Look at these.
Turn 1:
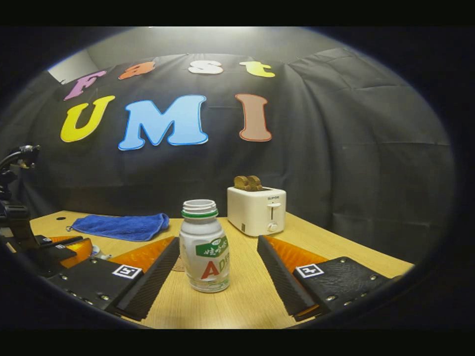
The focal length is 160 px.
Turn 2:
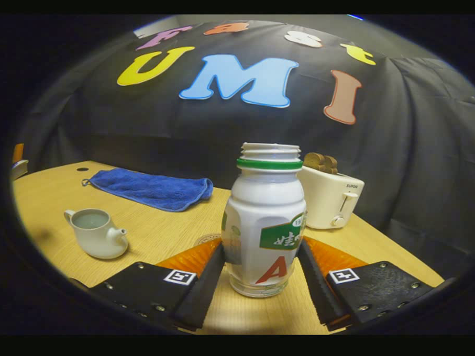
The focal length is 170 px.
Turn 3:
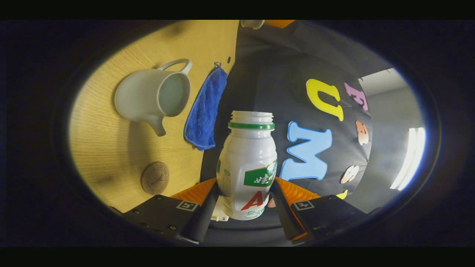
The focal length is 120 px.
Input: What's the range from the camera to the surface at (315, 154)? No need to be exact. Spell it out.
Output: fifty-two centimetres
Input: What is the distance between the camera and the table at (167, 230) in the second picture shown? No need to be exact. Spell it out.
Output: twenty-five centimetres
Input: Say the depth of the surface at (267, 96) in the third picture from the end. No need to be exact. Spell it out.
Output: sixty-nine centimetres
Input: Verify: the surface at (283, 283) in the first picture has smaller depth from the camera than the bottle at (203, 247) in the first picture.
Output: yes
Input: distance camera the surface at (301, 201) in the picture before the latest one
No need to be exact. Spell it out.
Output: ten centimetres
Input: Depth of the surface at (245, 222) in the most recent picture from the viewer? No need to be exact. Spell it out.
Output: forty-eight centimetres
